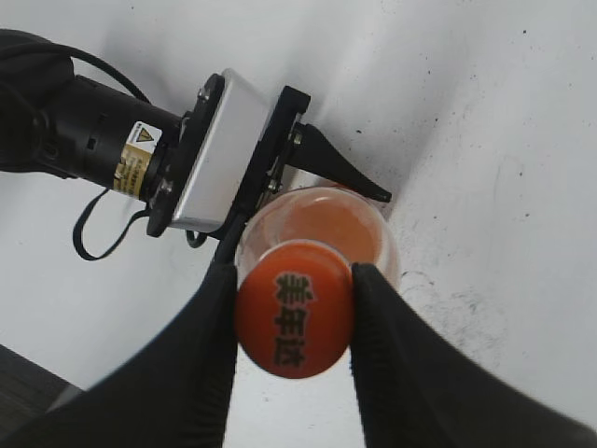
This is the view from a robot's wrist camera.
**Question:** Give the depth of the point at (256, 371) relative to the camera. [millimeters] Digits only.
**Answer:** 358

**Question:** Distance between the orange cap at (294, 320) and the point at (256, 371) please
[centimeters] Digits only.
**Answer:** 27

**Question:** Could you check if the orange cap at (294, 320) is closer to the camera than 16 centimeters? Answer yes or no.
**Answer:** Yes.

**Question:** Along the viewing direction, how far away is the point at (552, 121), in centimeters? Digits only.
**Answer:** 31

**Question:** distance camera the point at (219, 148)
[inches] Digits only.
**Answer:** 8

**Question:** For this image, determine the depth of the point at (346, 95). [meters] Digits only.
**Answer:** 0.33

